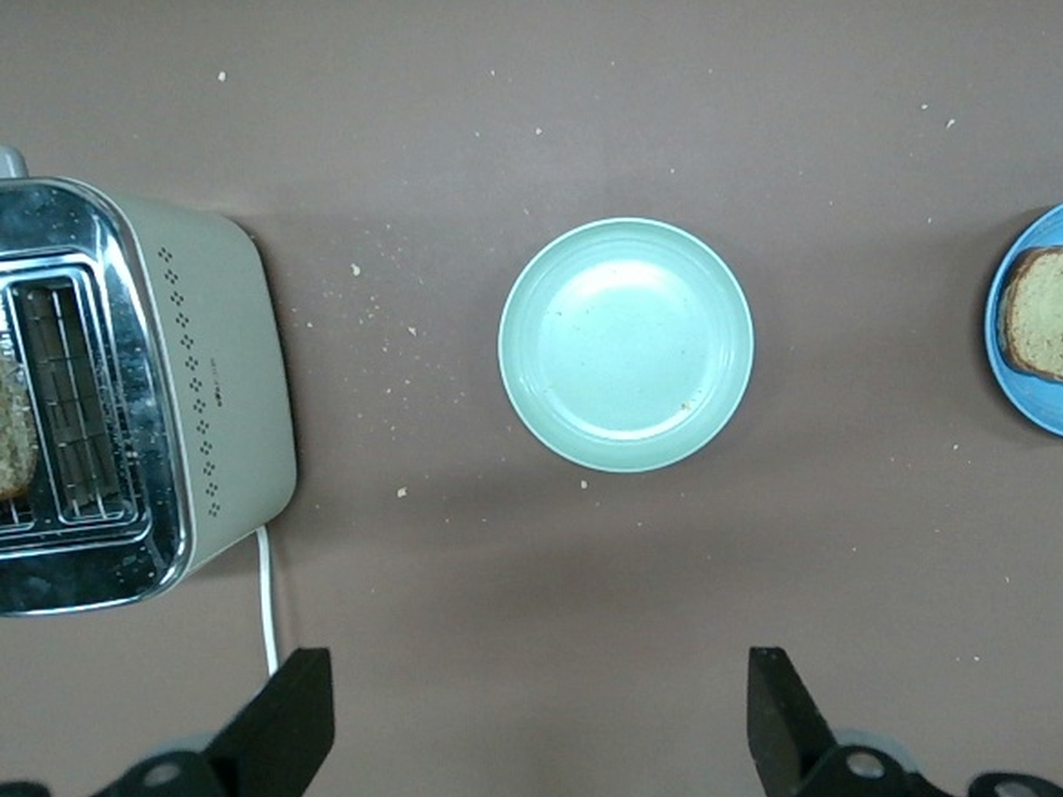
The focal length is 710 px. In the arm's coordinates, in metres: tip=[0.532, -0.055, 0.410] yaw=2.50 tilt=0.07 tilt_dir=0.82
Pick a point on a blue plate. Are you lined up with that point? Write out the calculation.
Blue plate: pixel (627, 342)
Where the gripper would land: (578, 392)
Offset right in the image ≈ 0.040 m
Offset up in the image ≈ 0.040 m
Image right, in the arm's axes = (cos(yaw), sin(yaw)) = (cos(2.50), sin(2.50)) = (-0.801, 0.598)
Image up, in the arm's axes = (-sin(yaw), cos(yaw)) = (-0.598, -0.801)
Move = offset right × image right + offset up × image up = 0.040 × (-0.801, 0.598) + 0.040 × (-0.598, -0.801) = (-0.056, -0.008) m
New position = tip + move = (0.532, -0.055) + (-0.056, -0.008) = (0.476, -0.063) m
Length of the move = √((-0.056)² + (-0.008)²) = 0.057 m
Lined up (within 0.02 m)? 0.057 ≥ 0.02, so no
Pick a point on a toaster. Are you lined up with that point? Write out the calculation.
Toaster: pixel (139, 338)
Where the gripper would land: (578, 392)
Offset right in the image ≈ -0.238 m
Offset up in the image ≈ 0.062 m
Image right, in the arm's axes = (cos(yaw), sin(yaw)) = (cos(2.50), sin(2.50)) = (-0.801, 0.598)
Image up, in the arm's axes = (-sin(yaw), cos(yaw)) = (-0.598, -0.801)
Move = offset right × image right + offset up × image up = -0.238 × (-0.801, 0.598) + 0.062 × (-0.598, -0.801) = (0.154, -0.192) m
New position = tip + move = (0.532, -0.055) + (0.154, -0.192) = (0.686, -0.247) m
Length of the move = √(0.154² + (-0.192)²) = 0.246 m
Lined up (within 0.02 m)? 0.246 ≥ 0.02, so no
